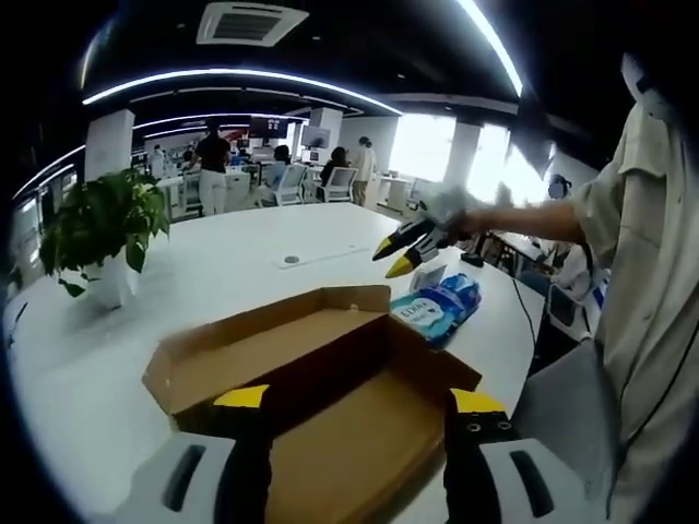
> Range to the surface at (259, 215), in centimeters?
Approximately 89.4 cm.
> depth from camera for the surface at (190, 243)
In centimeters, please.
58.9 cm or so.
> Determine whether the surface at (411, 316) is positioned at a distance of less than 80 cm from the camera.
yes
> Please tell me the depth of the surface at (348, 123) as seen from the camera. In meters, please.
5.079 m or so.
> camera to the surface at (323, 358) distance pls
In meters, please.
Roughly 0.249 m.
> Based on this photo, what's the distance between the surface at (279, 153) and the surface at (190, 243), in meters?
That's roughly 2.371 m.
